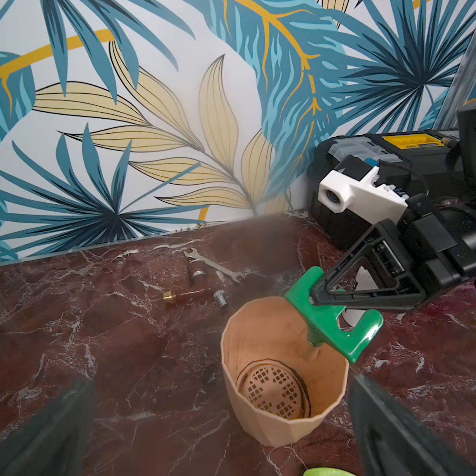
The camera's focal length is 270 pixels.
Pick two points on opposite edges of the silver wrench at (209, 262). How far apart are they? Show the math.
Real span ≈ 12.8 cm
Edges: (190, 252), (241, 278)
Span in the image = √((241 − 190)² + (278 − 252)²) = 57 px
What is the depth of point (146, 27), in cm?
45.8
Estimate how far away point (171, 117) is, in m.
0.546
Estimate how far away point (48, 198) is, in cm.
56.1
